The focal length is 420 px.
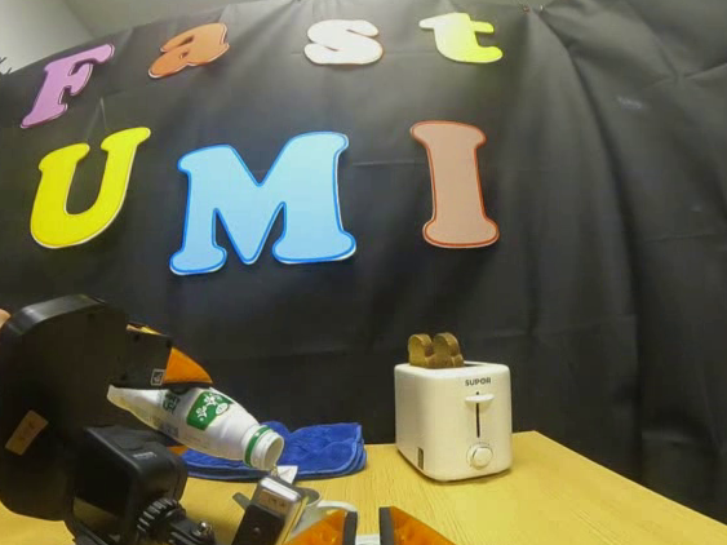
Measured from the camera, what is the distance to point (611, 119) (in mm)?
694

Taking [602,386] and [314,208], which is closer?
[602,386]

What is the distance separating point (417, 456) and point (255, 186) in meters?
0.63

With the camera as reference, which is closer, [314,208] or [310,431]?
[310,431]

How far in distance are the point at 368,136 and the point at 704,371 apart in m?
0.79

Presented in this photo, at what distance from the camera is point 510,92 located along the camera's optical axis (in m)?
0.88

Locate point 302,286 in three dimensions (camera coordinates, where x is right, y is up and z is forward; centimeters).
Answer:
(-11.1, -2.7, 75.1)

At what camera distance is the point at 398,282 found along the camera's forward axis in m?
0.76

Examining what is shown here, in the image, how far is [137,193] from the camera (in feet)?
2.60

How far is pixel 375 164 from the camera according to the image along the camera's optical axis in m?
0.81

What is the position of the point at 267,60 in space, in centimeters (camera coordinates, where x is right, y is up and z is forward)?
(-23.6, 63.4, 91.4)

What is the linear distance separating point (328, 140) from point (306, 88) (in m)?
0.20

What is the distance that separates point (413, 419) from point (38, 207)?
3.231 feet

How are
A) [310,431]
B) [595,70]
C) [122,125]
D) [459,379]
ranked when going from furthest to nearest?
1. [122,125]
2. [595,70]
3. [310,431]
4. [459,379]

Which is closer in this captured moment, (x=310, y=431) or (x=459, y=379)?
(x=459, y=379)

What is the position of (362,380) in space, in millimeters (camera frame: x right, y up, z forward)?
(-2, -220, 721)

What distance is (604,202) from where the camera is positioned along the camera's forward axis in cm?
69.3

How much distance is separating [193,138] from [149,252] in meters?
0.31

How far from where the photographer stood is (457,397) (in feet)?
1.56

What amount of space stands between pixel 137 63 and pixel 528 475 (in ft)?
4.62

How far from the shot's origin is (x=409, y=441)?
55.7cm

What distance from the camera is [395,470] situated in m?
0.53

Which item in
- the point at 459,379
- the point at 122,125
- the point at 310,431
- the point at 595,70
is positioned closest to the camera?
the point at 459,379
